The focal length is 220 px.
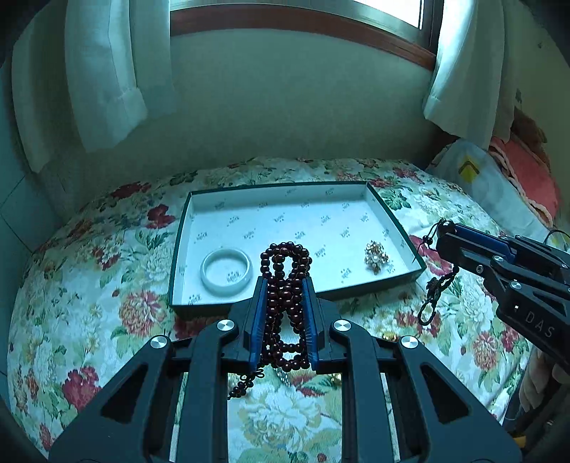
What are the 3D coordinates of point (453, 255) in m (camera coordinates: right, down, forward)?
(0.113, 0.017, 0.115)

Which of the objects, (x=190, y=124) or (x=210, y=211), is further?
(x=190, y=124)

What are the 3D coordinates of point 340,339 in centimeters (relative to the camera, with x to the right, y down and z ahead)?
(2.1, 4.1, 7.3)

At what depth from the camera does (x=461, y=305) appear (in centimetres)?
24.8

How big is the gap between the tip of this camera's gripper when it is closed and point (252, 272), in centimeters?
16.2

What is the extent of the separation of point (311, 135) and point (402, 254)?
0.433 meters

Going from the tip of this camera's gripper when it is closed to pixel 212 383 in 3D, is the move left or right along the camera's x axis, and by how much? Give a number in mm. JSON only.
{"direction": "left", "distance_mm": 21}

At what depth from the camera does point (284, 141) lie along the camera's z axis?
586 millimetres

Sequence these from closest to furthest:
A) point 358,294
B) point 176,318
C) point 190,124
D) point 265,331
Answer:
point 265,331
point 176,318
point 358,294
point 190,124

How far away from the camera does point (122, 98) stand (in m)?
0.241

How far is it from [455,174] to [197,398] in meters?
0.881

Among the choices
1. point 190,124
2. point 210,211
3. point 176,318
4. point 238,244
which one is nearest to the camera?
point 176,318

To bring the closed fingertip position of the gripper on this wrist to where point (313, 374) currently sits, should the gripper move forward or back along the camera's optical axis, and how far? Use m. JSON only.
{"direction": "forward", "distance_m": 0.066}

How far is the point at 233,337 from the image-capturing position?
0.076 m

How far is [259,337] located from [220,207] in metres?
0.326

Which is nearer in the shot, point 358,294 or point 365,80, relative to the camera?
point 358,294

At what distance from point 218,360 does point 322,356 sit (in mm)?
35

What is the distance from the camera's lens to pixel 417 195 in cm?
45.6

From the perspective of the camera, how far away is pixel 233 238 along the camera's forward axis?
0.327 metres

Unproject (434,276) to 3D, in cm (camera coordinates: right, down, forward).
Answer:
(24.2, 7.5, 29.1)

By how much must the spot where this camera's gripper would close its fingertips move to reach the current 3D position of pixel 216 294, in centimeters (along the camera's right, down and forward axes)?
(-8.6, 4.6, 12.7)

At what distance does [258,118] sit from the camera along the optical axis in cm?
51.8

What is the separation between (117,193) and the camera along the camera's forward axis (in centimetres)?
43.4

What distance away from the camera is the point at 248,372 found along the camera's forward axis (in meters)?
0.067

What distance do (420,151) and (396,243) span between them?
0.652 meters

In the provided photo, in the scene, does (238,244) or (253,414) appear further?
(238,244)

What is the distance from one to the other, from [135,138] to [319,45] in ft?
1.737
